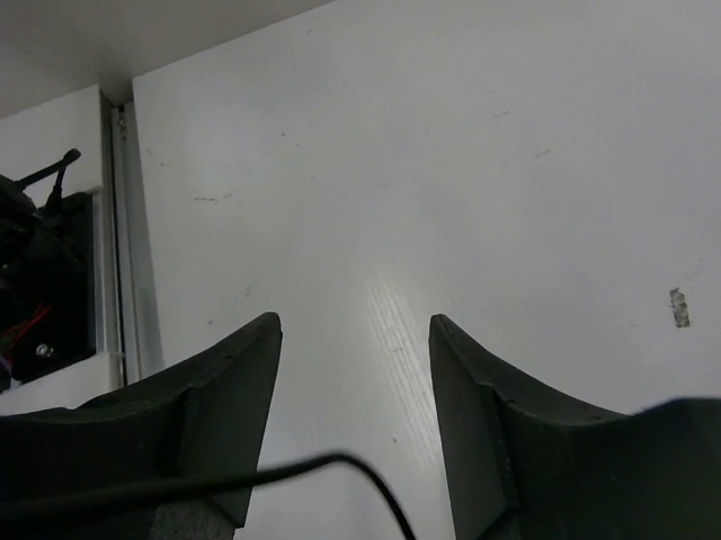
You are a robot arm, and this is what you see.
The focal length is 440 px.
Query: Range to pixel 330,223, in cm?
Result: Pixel 330,223 sits about 40.8 cm away.
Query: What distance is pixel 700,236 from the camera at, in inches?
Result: Approximately 13.5 in.
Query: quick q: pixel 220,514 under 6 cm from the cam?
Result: No.
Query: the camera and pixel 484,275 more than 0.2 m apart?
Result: Yes.
